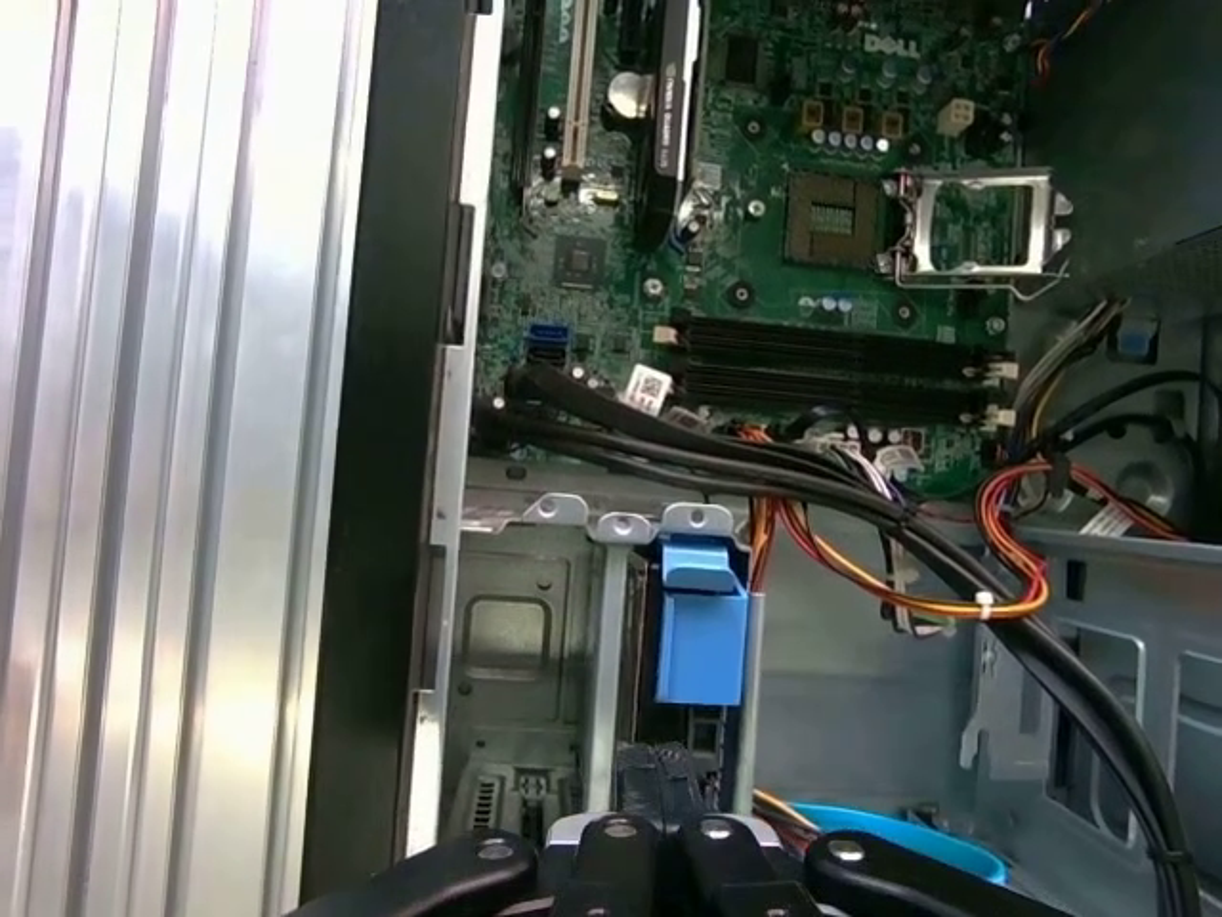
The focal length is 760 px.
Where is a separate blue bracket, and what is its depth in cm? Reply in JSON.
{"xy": [701, 654], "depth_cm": 18.3}
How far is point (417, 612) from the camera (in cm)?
16.2
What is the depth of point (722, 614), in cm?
18.4
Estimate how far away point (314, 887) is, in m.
0.157
